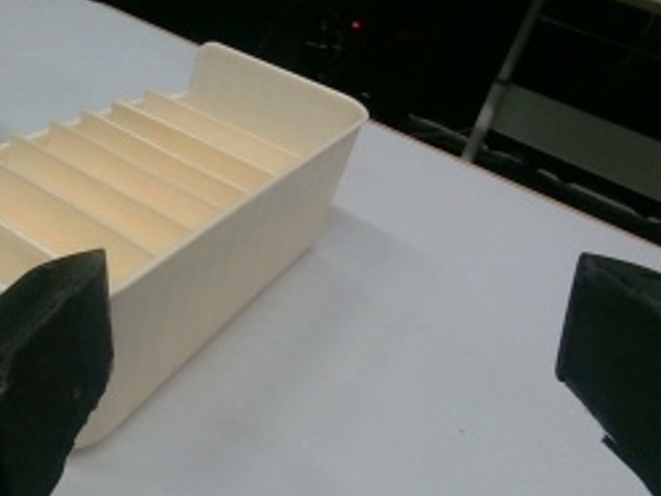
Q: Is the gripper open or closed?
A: The gripper is open.
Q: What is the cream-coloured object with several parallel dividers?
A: A compartmented storage box.
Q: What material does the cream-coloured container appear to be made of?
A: The container appears to be made of plastic.
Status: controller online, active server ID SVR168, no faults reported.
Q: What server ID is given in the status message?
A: The server ID given is SVR168.
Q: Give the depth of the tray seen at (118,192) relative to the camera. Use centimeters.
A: 27.1
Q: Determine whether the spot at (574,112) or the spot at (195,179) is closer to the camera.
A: spot at (195,179)
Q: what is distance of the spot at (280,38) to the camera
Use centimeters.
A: 214.7
